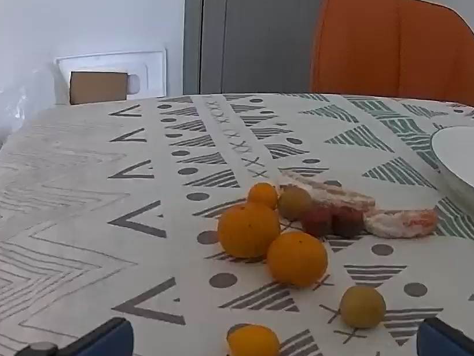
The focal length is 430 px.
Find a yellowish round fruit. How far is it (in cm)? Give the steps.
Pixel: (254, 345)
Edge pixels: (228, 346), (279, 346)
Size in the image = 279 - 228 = 51 px
True size ≈ 2.7 cm
Depth = focal length · true size / size in the image = 430 · 2.7 / 51 = 22.8 cm
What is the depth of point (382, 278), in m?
0.296
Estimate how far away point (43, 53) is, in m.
1.466
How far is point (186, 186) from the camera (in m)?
0.364
